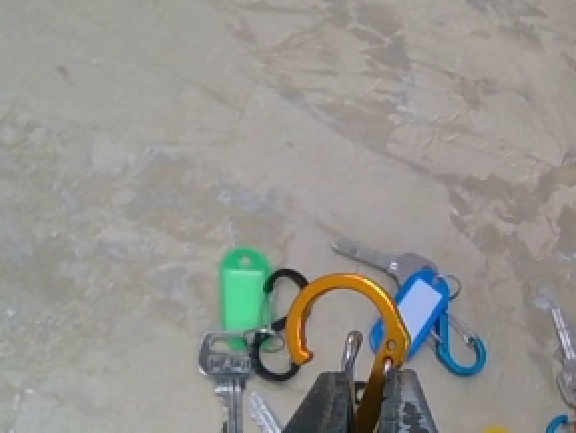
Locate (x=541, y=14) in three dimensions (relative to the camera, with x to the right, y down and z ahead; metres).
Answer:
(0.164, -0.131, 0.492)

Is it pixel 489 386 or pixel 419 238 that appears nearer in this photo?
pixel 489 386

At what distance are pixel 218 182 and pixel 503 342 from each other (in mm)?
156

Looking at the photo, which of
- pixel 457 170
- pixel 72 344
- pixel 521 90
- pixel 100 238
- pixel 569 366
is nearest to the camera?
pixel 72 344

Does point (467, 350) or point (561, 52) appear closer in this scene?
point (467, 350)

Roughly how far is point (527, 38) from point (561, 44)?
0.026 m

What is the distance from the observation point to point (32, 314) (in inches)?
12.39

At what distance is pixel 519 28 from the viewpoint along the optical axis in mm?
479

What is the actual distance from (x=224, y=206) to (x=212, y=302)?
4.7 cm

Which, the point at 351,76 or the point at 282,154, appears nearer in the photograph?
the point at 282,154

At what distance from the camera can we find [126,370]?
314 mm

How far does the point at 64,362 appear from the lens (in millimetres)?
309

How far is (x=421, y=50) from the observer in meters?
0.444

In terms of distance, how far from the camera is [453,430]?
337mm

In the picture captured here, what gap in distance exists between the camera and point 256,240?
1.171 feet

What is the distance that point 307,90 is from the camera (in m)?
0.407

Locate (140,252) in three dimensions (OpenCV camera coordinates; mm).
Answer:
(-61, 15, 339)

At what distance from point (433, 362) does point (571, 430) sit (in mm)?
77

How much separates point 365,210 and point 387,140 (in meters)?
0.046

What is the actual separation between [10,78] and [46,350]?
0.125 meters

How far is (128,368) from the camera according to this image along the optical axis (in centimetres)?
31.4

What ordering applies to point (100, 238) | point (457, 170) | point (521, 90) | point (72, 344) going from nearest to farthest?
point (72, 344)
point (100, 238)
point (457, 170)
point (521, 90)

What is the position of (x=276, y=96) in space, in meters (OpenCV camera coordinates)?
(-0.005, -0.060, 0.399)
